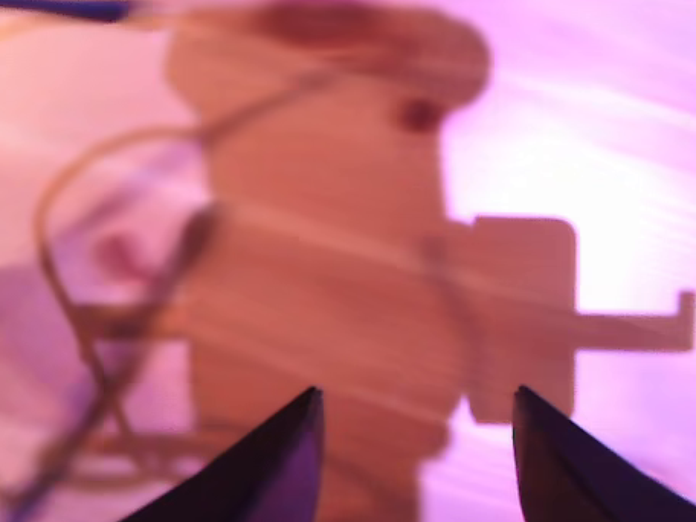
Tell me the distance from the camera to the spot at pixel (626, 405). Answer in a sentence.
Along the camera's viewing axis, the spot at pixel (626, 405) is 20.6 centimetres out.

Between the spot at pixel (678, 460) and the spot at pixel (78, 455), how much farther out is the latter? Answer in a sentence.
Relative to the camera, the spot at pixel (78, 455) is deeper than the spot at pixel (678, 460) by 3.2 centimetres.

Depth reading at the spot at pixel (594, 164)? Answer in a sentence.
The camera sees the spot at pixel (594, 164) at a depth of 19.8 centimetres.

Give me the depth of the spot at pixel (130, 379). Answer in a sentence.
Along the camera's viewing axis, the spot at pixel (130, 379) is 23.2 centimetres out.

